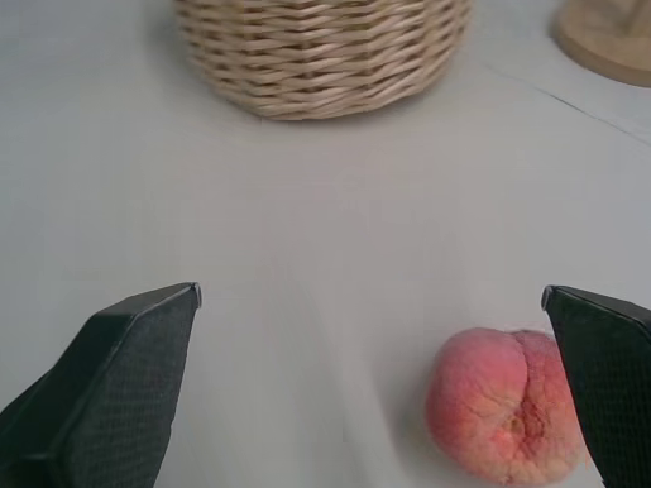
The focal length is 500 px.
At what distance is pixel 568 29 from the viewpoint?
1.316 ft

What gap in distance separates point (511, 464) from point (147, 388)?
0.135m

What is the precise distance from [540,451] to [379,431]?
6.8 centimetres

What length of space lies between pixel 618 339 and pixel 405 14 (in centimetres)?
25.0

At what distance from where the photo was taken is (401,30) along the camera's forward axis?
0.938 ft

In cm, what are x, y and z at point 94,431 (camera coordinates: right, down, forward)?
(-2.8, 2.2, 5.9)

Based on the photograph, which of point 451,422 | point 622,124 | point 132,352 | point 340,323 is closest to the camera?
point 132,352

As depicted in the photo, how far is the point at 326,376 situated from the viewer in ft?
0.733

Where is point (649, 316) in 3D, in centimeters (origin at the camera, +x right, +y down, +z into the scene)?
(4.8, 1.1, 7.2)

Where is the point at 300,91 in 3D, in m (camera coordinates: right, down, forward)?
(-0.015, -0.092, 0.305)

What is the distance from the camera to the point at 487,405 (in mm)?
166

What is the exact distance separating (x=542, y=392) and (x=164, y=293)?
136 millimetres

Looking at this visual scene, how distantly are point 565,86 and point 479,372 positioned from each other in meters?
0.279

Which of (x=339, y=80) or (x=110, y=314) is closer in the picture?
(x=110, y=314)

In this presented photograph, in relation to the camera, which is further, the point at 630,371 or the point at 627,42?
the point at 627,42

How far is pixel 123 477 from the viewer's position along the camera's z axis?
66mm

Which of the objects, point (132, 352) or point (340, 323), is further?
point (340, 323)

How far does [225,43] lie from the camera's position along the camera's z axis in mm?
297

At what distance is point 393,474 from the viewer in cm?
19.7

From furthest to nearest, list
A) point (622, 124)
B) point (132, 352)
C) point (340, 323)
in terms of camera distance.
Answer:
point (622, 124) > point (340, 323) > point (132, 352)

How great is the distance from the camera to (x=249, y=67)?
11.92 inches

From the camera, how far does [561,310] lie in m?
0.095
